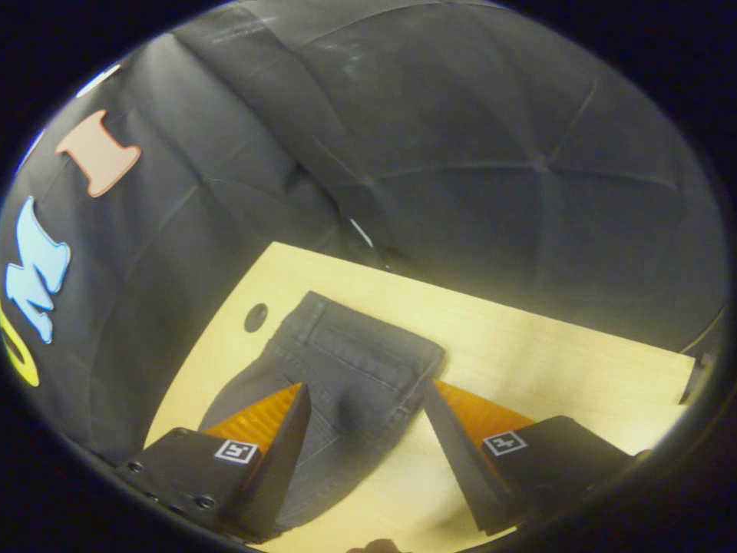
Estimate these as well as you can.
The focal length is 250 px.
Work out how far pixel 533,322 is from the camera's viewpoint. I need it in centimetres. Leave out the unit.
18.3

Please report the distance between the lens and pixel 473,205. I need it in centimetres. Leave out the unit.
44.1

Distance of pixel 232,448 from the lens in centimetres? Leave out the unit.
5.8

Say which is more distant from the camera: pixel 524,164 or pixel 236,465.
pixel 524,164

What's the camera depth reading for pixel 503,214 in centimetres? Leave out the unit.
41.9

